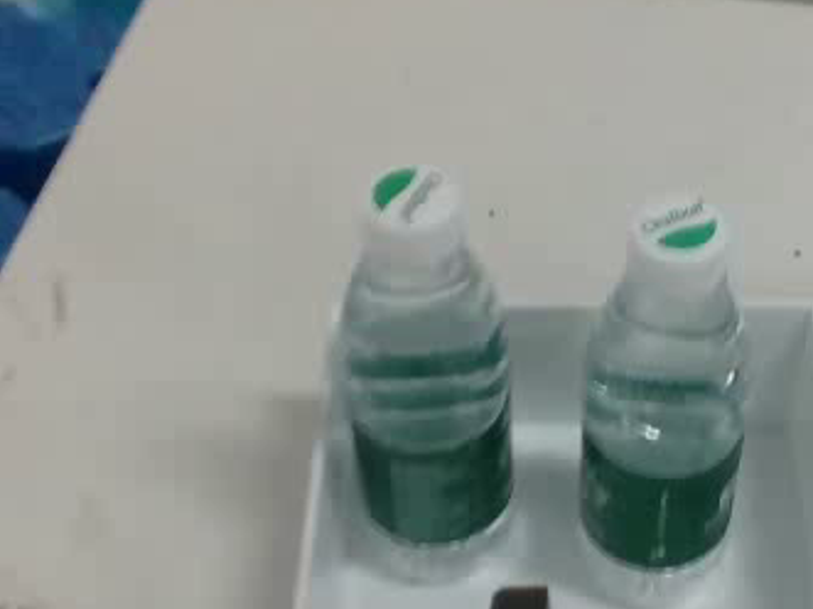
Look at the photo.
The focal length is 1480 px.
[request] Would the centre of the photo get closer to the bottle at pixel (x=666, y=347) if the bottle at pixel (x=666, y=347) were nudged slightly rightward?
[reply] No.
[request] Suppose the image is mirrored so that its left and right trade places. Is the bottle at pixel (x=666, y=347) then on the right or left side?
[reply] Left.
